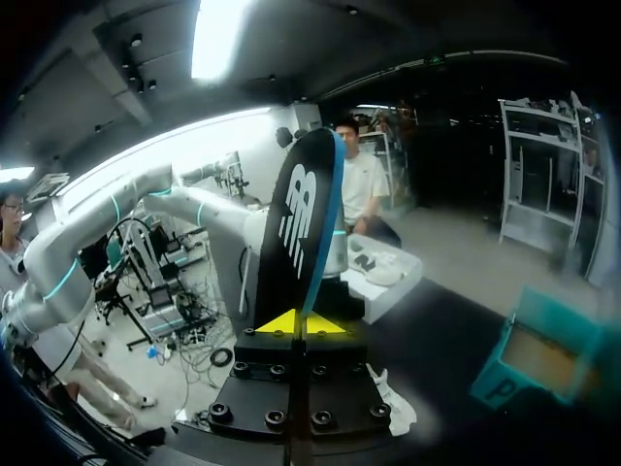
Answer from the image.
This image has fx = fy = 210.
Estimate how far from the lens the surface at (413, 350) is. (in centimeters) Reply in plain English. It's 44 cm away.
the depth at the surface at (420, 365) in centimeters? Reply in plain English. It's about 39 cm away.
Compute the depth of the surface at (213, 135) in camera coordinates. (in centimeters) Reply in plain English. 389 cm or so.
